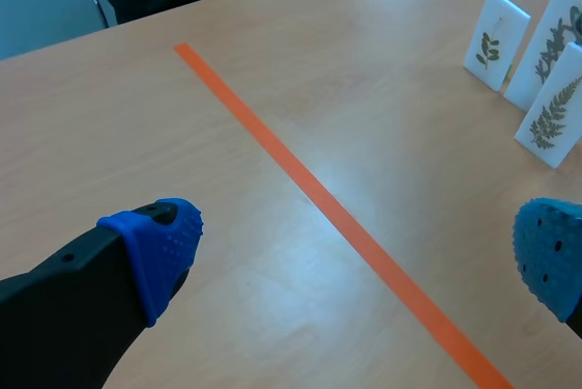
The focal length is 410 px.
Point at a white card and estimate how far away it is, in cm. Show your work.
Position in the image: (502, 24)
Opposite edges: (482, 80), (510, 2)
Span in the image = √((510 - 482)² + (80 - 2)²) = 83 px
Real span ≈ 8.8 cm
Distance from the camera = focal length · real span / span in the image = 410 · 8.8 / 83 = 43.5 cm
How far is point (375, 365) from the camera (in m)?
0.292
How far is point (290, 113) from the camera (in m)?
0.436
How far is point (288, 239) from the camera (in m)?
0.349
